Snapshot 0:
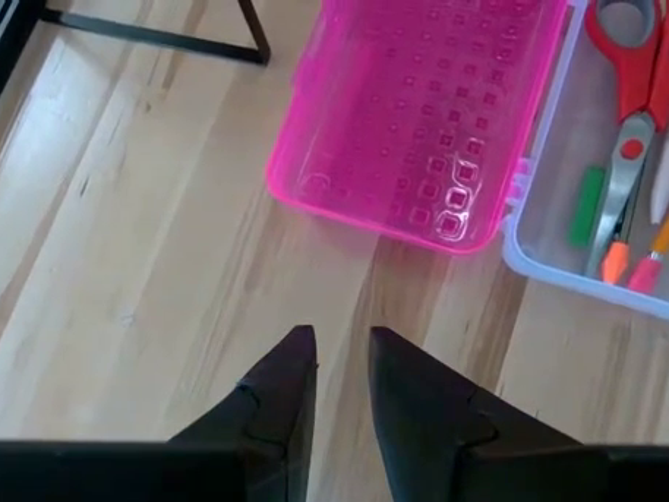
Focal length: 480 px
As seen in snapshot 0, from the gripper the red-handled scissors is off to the right.
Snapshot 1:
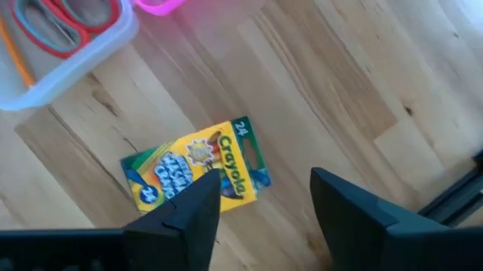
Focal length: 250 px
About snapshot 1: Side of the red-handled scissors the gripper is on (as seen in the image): right
